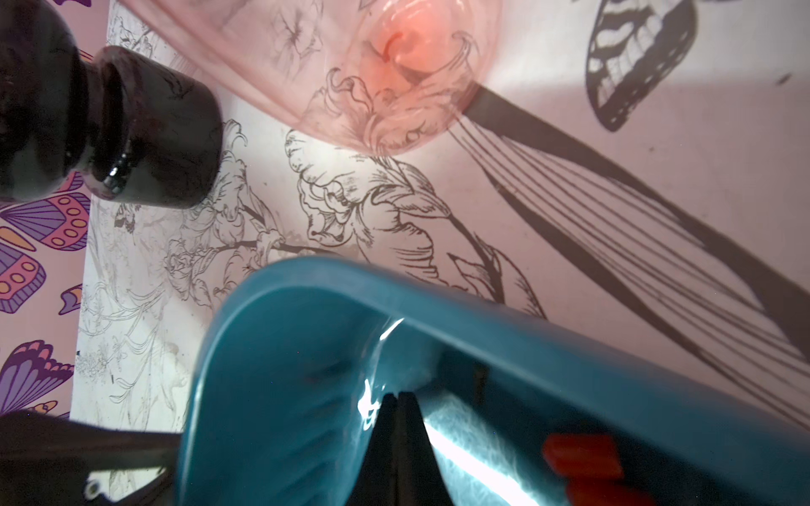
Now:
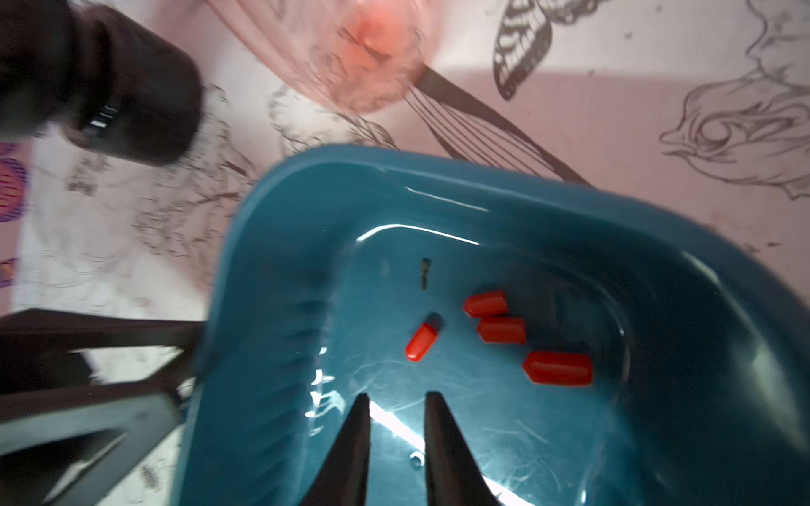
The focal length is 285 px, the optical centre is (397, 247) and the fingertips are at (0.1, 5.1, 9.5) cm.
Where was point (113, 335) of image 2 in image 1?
[88, 462]
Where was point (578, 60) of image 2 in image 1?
[752, 59]
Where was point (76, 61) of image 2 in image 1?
[84, 111]
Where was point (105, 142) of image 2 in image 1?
[125, 193]
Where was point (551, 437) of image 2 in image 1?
out of view
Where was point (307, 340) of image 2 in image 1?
[327, 444]
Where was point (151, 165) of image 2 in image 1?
[175, 208]
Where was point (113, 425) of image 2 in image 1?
out of view
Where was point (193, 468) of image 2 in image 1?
out of view
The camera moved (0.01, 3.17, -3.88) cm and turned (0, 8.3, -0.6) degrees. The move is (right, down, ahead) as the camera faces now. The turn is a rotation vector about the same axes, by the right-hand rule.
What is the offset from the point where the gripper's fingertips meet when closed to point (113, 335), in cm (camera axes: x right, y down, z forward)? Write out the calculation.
Same point in image 1: (88, 462)
Lens distortion: small
Without the rotation = (88, 462) rotated by (0, -8.3, 0.6) degrees = (-22, 501)
Parallax in y = 501 - 335 = 166 px
Pixels from centre = 501 - 247 = 254 px
Depth = (focal length * move down - pixels from centre * move ahead) / parallax = (285 * 3.17 - 254 * (-3.88)) / 166 = (903.45 - (-985.52)) / 166 = 1888.97 / 166 = 11.4 cm
Right of the camera ~ -11.4 cm
Down from the camera ~ 3.3 cm
Offset = (right, down, depth) - fingertips = (-11.4, 3.3, 11.4) - (0.1, 5.1, 9.5) = (-11.5, -1.8, 1.9) cm
If I closed now, would that point be between the fingertips? no
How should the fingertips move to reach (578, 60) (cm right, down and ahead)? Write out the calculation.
Same point in image 1: (752, 59)
Lens distortion: small
Without the rotation = (752, 59) rotated by (0, -8.3, 0.6) degrees = (664, 89)
Parallax in x = 664 - 578 = 86 px
Pixels from centre = 664 - 397 = 267 px
Depth = (focal length * move right - pixels from centre * move ahead) / parallax = (285 * 0.01 - 267 * (-3.88)) / 86 = (2.85 - (-1035.96)) / 86 = 1038.81 / 86 = 12.1 cm
Right of the camera ~ 7.7 cm
Down from the camera ~ -7.4 cm
Offset = (right, down, depth) - fingertips = (7.7, -7.4, 12.1) - (0.1, 5.1, 9.5) = (7.6, -12.5, 2.6) cm
If I closed now, would that point be between the fingertips? no
